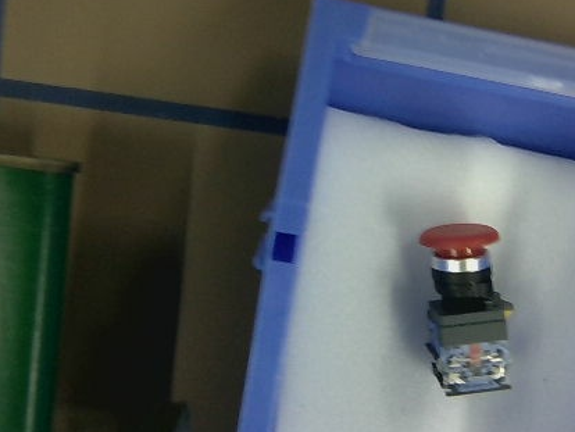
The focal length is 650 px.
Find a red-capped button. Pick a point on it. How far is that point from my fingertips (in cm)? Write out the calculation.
Where the fingertips would meet: pixel (382, 413), depth: about 16.0 cm
Red-capped button: pixel (453, 242), depth: about 30.4 cm
Ahead = object depth - fingertip depth = 30.4 - 16.0 = 14.4 cm
Right of the fingertips: about 4.4 cm
Down from the fingertips: about -2.9 cm
Straight-line distance = sqrt(ahead^2 + right^2 + down^2) = sqrt(14.4^2 + 4.4^2 + (-2.9)^2) = 15.3 cm
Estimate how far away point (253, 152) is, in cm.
35.9
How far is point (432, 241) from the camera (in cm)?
30.9
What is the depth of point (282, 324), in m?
0.224
